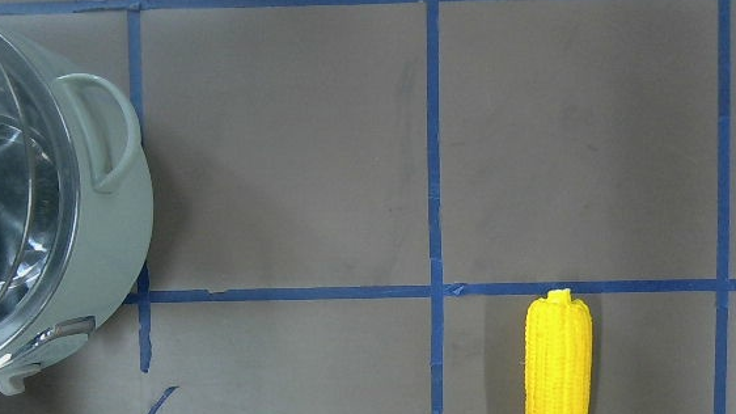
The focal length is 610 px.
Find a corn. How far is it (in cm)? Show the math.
Pixel: (557, 400)
Edges: (524, 405), (589, 405)
Span in pixels = 589 − 524 = 65 px
Actual span ≈ 5.0 cm
Distance = focal length × actual span / span in pixels = 610 × 5.0 / 65 = 46.9 cm
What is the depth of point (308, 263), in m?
0.500
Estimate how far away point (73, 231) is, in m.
0.366
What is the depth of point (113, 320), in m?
0.505
